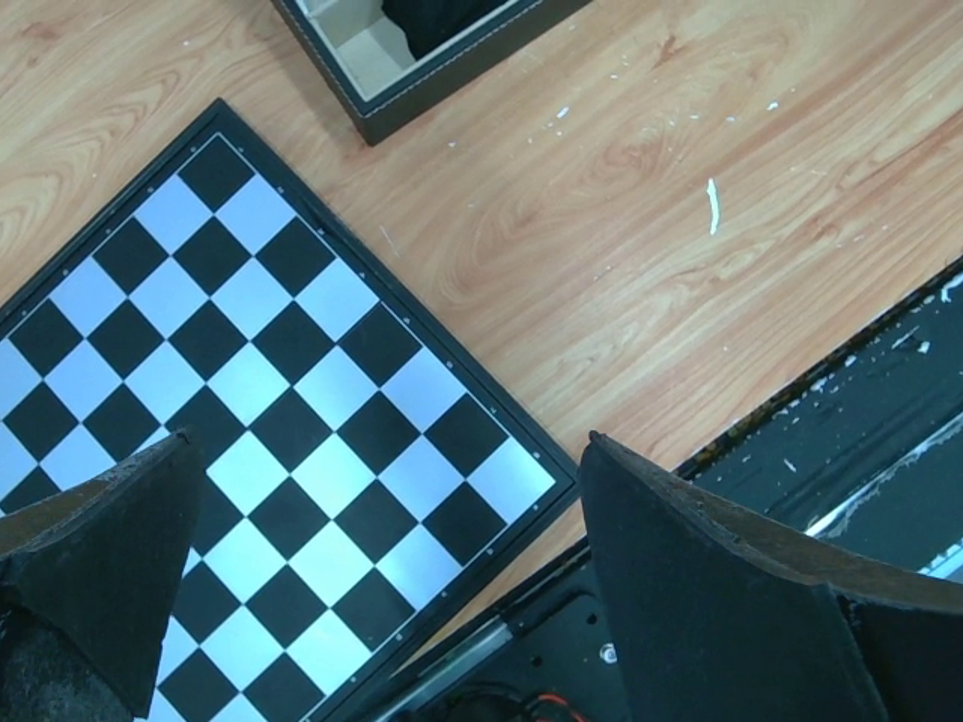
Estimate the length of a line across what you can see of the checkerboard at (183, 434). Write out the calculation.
Physical size ≈ 31.0 cm
Edges: (33, 279), (399, 656)
Size in pixels = √((399 − 33)² + (656 − 279)²) = 525 px
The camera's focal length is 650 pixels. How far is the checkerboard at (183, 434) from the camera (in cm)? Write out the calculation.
Depth = focal length × physical size ÷ size in pixels = 650 × 31.0 ÷ 525 = 38.4 cm
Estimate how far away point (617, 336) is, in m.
0.388
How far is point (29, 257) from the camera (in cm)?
41.3
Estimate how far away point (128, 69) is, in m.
0.415
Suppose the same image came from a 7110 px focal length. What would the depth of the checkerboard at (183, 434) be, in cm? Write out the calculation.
Depth = focal length × physical size ÷ size in pixels = 7110 × 31.0 ÷ 525 = 419.8 cm
